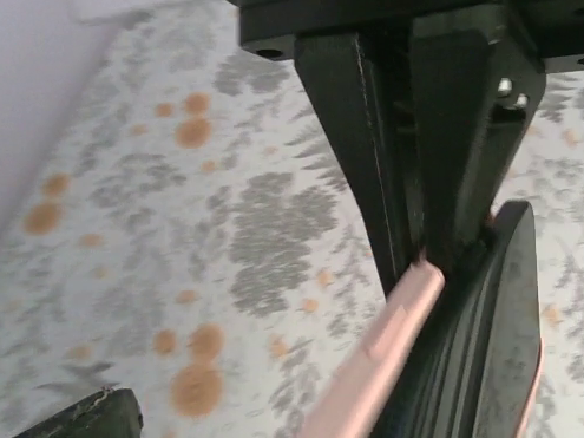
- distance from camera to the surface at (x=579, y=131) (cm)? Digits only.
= 47.7
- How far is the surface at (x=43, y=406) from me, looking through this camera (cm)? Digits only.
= 48.0
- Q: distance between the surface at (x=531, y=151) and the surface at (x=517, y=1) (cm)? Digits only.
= 41.4
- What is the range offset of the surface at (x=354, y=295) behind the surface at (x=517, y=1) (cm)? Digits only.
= 34.6
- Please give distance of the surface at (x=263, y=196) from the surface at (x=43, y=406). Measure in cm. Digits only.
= 27.2
